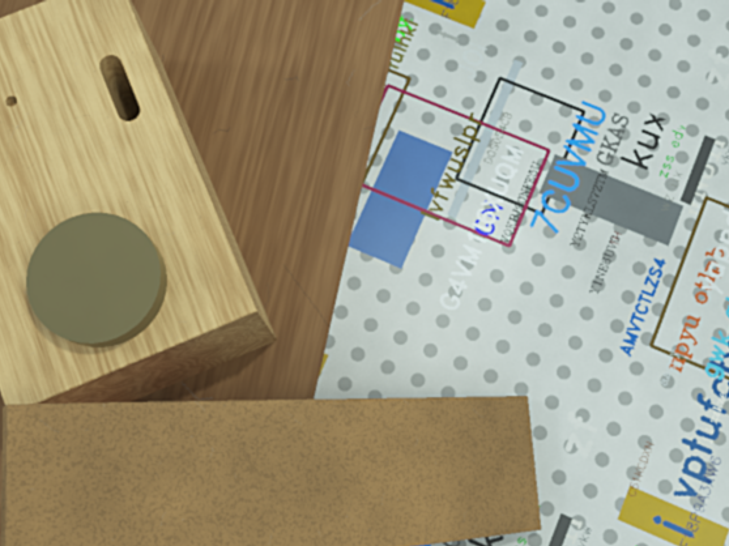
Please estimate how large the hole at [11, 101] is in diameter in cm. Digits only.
0.5
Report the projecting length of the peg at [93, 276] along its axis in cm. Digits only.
1.1
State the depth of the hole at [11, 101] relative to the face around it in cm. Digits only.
0.6
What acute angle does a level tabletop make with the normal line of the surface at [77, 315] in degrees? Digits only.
90
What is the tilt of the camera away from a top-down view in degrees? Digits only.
13
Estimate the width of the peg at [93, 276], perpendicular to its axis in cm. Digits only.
5.3
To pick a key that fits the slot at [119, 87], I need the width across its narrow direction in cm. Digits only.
1.0
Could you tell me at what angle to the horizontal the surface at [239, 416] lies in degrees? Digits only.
31
